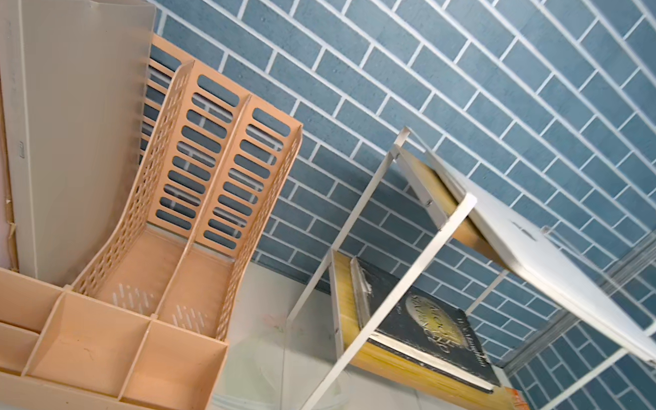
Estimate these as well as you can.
(1) Estimate the depth separation of the spot at pixel [215, 39] relative to the spot at pixel [30, 387].
Solution: Roughly 22.8 cm
(2) If you measured straight from the spot at pixel [573, 117] to the spot at pixel [215, 39] with a ruler, what would you get?
Solution: Roughly 60.3 cm
(3) How far from the camera would you say the spot at pixel [58, 58] is?
Solution: Roughly 27.0 cm
(4) In this photo, does the spot at pixel [148, 101] lie less than 30 cm from the point the shot was taken from? Write 1 for yes and 0 for no.
Solution: 0
(5) Is the spot at pixel [633, 168] more distant from the camera than 130 cm? Write 1 for yes and 0 for no.
Solution: 0
(6) Work out how far the spot at pixel [573, 117] is from the camera's viewpoint.
Solution: Roughly 60.2 cm
(7) Camera distance of the spot at pixel [561, 145]?
Solution: Roughly 62.4 cm
(8) what is distance between the spot at pixel [148, 101] and the spot at pixel [561, 145]
Solution: Roughly 69.0 cm
